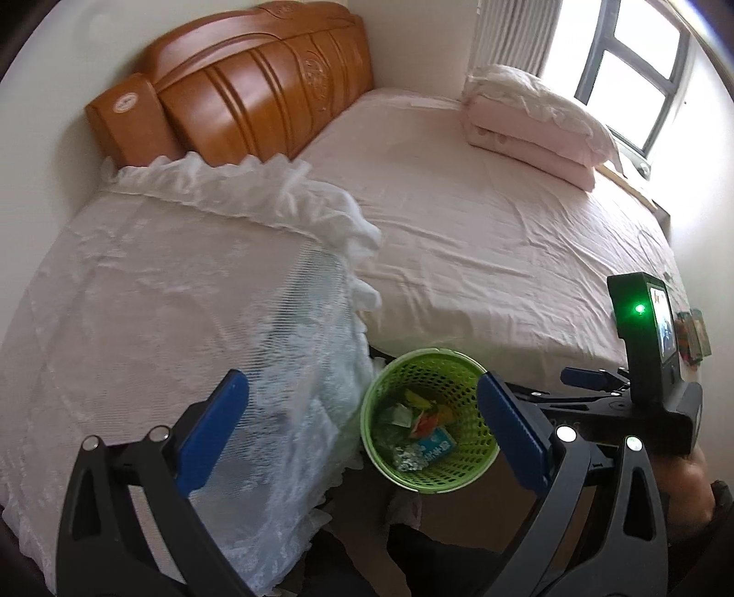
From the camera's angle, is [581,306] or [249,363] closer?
[249,363]

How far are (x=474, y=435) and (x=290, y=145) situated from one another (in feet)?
3.223

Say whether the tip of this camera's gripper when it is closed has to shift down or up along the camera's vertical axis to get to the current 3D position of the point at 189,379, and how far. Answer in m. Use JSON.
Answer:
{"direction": "down", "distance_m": 0.031}

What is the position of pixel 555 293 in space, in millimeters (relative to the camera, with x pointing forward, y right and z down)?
(623, 509, -16)

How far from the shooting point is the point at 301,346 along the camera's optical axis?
23.9 cm

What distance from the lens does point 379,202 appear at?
0.761m

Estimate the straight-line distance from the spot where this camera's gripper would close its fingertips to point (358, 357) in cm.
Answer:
29.1

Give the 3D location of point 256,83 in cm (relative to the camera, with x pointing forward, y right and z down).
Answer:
(58.1, -29.6, -60.3)

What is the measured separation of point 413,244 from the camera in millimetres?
683

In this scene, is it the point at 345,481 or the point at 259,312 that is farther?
the point at 345,481

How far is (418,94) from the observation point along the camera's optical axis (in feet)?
4.245

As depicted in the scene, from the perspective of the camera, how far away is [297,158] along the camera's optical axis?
87.3cm

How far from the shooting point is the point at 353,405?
1.457 feet

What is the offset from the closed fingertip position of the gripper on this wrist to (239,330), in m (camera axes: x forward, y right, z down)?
(0.089, -0.102, -0.009)

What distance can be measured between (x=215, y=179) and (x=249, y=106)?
0.460m

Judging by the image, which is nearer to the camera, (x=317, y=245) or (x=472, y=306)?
(x=317, y=245)

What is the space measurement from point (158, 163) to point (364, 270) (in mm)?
485

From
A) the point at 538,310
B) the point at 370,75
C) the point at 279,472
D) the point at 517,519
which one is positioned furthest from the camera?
the point at 370,75

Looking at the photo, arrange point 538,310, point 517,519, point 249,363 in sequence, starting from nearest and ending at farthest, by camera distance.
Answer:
point 249,363 < point 538,310 < point 517,519

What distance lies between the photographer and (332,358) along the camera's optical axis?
0.311 metres

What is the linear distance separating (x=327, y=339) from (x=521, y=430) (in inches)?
8.76

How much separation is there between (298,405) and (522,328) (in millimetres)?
524

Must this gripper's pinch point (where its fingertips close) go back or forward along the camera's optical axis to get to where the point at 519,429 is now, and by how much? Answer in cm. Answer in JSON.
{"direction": "back", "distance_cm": 5.2}

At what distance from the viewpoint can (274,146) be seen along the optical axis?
0.745 metres

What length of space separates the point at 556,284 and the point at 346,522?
0.995 metres

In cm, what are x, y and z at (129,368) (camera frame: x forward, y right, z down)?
(19.4, -22.0, 6.6)

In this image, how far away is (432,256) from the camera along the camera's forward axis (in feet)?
2.182
